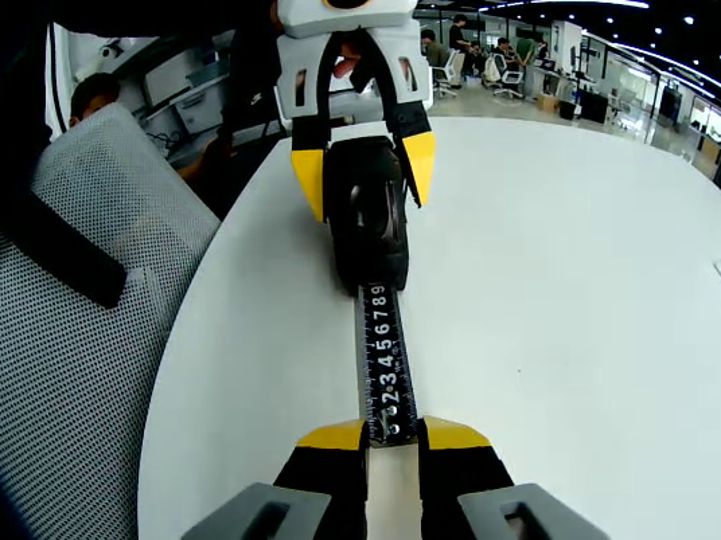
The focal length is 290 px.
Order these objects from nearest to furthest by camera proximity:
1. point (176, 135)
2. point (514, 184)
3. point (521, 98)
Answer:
1. point (514, 184)
2. point (176, 135)
3. point (521, 98)

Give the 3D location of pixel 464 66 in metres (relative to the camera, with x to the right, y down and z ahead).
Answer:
(1.648, -3.504, 3.696)

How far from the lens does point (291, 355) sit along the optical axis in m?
0.16

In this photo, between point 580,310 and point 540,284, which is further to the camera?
point 540,284

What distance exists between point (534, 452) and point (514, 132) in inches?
19.12

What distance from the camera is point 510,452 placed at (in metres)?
0.10

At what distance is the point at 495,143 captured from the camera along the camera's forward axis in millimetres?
363

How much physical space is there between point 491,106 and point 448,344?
13.237 feet

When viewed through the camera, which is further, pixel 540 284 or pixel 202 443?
pixel 540 284

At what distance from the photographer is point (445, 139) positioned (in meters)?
0.38

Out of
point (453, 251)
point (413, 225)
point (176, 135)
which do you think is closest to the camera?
point (453, 251)

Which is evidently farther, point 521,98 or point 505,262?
point 521,98

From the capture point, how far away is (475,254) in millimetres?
201

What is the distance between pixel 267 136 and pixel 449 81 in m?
3.87

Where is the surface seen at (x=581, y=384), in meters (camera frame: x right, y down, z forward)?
(0.124, 0.064, 0.115)

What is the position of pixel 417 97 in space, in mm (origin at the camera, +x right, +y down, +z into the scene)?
(33, -110, 154)

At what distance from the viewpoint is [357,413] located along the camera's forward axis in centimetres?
13.2

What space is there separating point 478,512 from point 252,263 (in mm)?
231

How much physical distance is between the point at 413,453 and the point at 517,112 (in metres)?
4.09

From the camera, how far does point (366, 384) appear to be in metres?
0.13

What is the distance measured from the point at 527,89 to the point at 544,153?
458.7cm

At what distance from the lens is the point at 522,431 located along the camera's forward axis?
10.8 cm

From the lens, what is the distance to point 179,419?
0.14 m
